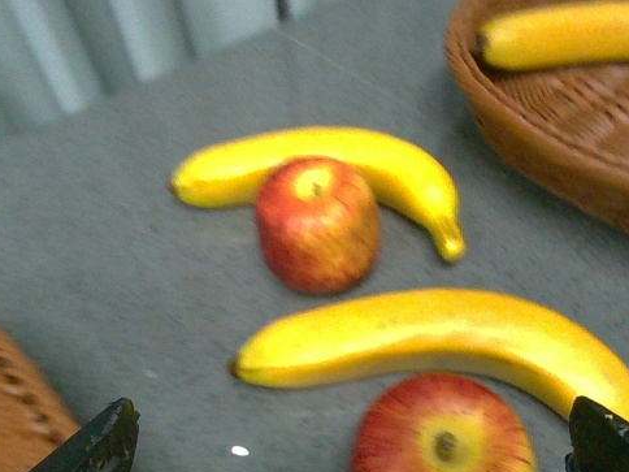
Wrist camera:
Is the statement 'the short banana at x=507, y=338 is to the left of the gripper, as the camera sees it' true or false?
false
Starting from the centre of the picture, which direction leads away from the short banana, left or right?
left
